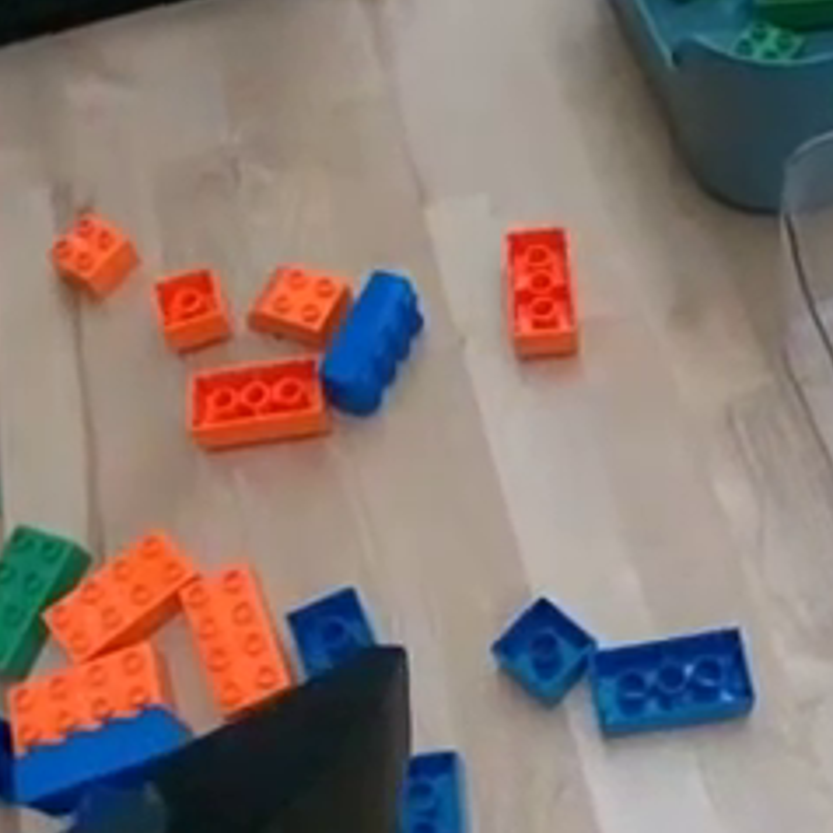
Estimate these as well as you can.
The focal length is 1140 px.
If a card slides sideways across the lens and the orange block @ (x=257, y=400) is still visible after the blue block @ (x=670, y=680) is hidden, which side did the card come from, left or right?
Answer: Right.
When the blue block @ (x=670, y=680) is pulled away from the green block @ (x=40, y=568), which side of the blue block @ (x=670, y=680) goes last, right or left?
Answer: Left.
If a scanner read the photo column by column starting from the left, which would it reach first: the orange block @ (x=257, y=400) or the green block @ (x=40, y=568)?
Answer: The green block.
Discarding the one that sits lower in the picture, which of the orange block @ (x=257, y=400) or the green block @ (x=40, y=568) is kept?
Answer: The orange block.
